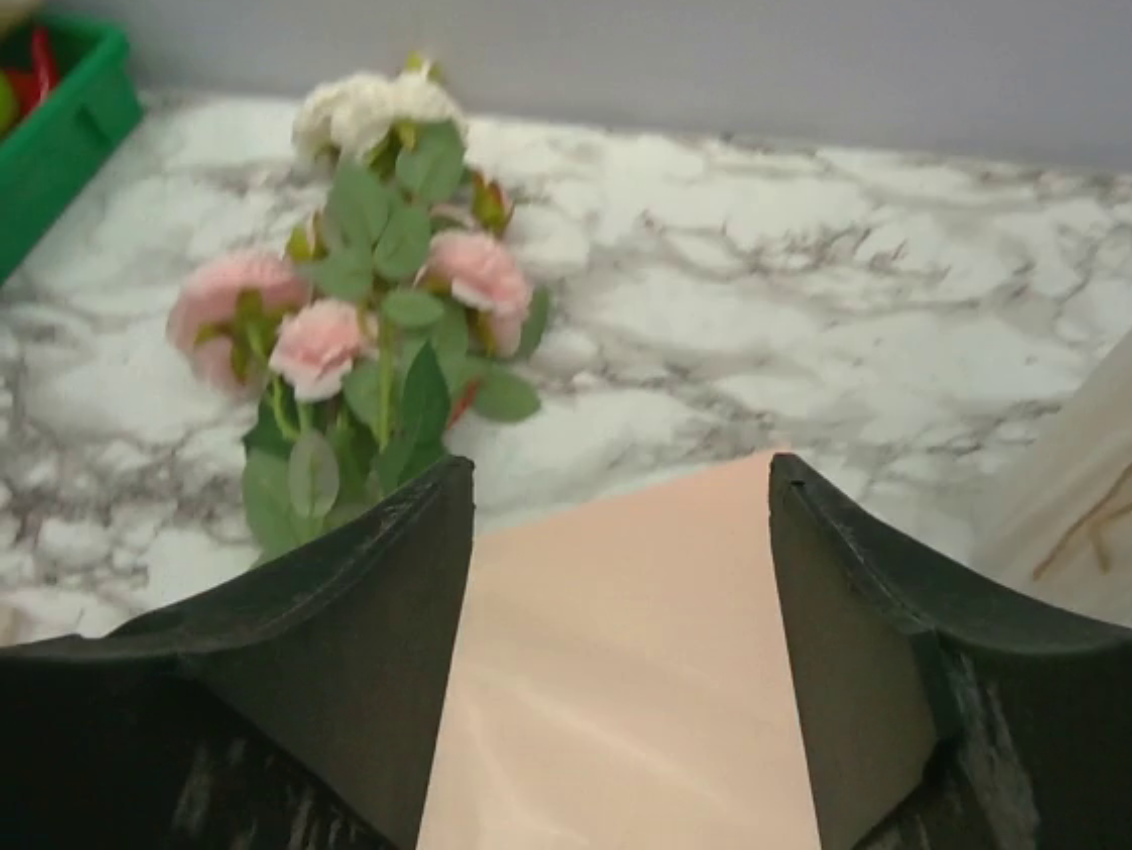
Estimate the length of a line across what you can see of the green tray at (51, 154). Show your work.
Physical size ≈ 15.9 cm
Edges: (31, 249), (104, 24)
Size in pixels = √((104 − 31)² + (249 − 24)²) = 237 px
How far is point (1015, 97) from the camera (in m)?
0.517
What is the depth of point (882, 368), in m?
0.457
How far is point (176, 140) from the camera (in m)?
0.552
